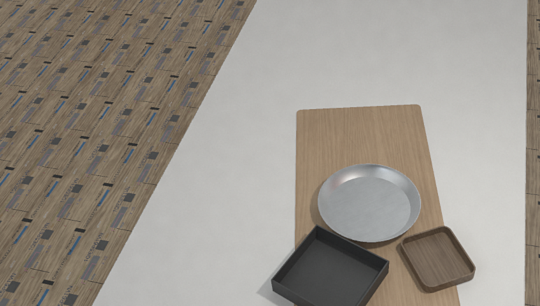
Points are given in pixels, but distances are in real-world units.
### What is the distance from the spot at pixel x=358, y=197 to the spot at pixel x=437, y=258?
18 centimetres

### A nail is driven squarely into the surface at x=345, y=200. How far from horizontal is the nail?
90°

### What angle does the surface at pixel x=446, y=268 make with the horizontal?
0°

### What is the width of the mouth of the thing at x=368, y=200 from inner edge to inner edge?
18 centimetres

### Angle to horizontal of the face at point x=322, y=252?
0°

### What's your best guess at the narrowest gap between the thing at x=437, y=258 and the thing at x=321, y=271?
4 centimetres

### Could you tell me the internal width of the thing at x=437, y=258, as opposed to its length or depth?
8 centimetres

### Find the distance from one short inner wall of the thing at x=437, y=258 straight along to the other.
10 centimetres

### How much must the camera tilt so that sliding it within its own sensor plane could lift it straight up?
45°

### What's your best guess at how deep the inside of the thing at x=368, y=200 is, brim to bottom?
2 centimetres

